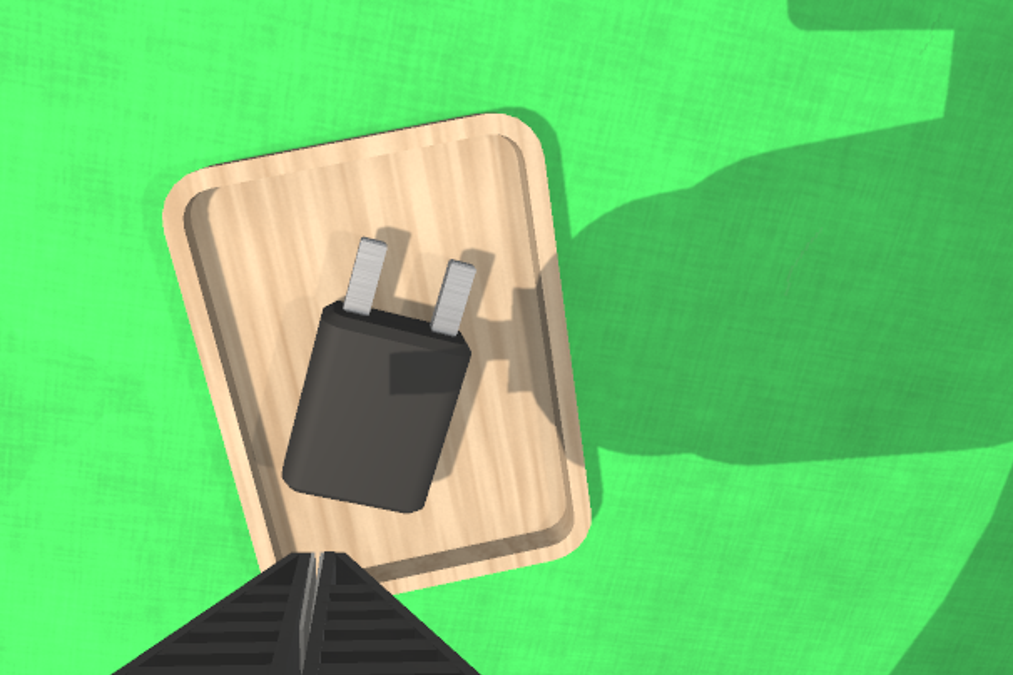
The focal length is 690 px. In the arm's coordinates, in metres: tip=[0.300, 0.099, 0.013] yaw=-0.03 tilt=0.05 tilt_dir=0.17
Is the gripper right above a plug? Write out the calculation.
Plug: at (378, 393)
Where the gripper would land: (330, 408)
Error right in the picture ≈ 0.012 m
Error up in the picture ≈ 0.004 m
Picture right, in the arm's axes = (cos(yaw), sin(yaw)) = (cos(-0.03), sin(-0.03)) = (1.000, -0.030)
Picture up, in the arm's axes = (-sin(yaw), cos(yaw)) = (0.030, 1.000)
Move = error right × picture right + error up × picture up = 0.012 × (1.000, -0.030) + 0.004 × (0.030, 1.000) = (0.012, 0.004) m
Goal = tip + move = (0.300, 0.099) + (0.012, 0.004) = (0.312, 0.103) m
Distance to move = √(0.012² + 0.004²) = 0.013 m
Lined up (within 0.02 m)? 0.013 < 0.02, so yes
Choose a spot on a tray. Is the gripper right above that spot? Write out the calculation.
Tray: at (298, 263)
Where the gripper would land: (330, 408)
Error right in the picture ≈ -0.008 m
Error up in the picture ≈ 0.032 m
Picture right, in the arm's axes = (cos(yaw), sin(yaw)) = (cos(-0.03), sin(-0.03)) = (1.000, -0.030)
Picture up, in the arm's axes = (-sin(yaw), cos(yaw)) = (0.030, 1.000)
Move = error right × picture right + error up × picture up = -0.008 × (1.000, -0.030) + 0.032 × (0.030, 1.000) = (-0.007, 0.032) m
Goal = tip + move = (0.300, 0.099) + (-0.007, 0.032) = (0.293, 0.131) m
Distance to move = √((-0.007)² + 0.032²) = 0.033 m
Lined up (within 0.02 m)? 0.033 ≥ 0.02, so no
